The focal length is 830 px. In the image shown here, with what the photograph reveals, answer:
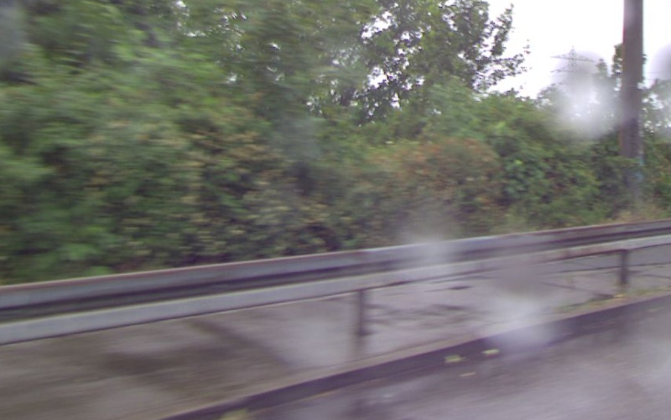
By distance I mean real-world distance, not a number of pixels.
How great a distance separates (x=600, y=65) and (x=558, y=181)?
4.13 metres

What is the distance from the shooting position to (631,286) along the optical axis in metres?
8.87

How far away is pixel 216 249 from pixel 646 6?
10.7 m

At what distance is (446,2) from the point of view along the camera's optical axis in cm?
2490

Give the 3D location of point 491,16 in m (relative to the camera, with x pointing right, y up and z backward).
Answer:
(4.60, 5.45, -23.76)

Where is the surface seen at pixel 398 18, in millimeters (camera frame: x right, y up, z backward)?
(4324, 12306, -55005)

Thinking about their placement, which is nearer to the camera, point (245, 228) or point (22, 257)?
point (22, 257)

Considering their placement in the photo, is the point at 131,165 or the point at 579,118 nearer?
the point at 131,165

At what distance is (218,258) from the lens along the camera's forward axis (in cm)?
1006

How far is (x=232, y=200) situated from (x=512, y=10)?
54.0 feet

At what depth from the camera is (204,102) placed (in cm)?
996

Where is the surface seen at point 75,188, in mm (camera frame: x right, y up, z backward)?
(-2579, 221, -8655)

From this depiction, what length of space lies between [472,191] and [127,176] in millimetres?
6086

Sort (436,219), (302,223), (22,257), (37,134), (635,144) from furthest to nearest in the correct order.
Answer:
(635,144) → (436,219) → (302,223) → (37,134) → (22,257)

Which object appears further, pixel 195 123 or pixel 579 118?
pixel 579 118

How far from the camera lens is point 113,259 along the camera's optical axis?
8.83 m

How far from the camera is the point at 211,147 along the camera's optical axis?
9.80 m

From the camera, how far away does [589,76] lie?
18.5m

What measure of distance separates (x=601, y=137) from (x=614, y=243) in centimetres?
880

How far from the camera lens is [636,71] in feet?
52.6

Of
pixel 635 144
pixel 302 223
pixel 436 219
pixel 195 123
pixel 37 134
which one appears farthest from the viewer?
pixel 635 144

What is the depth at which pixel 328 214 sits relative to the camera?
10769mm

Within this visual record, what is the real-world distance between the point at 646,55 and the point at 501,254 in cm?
1029
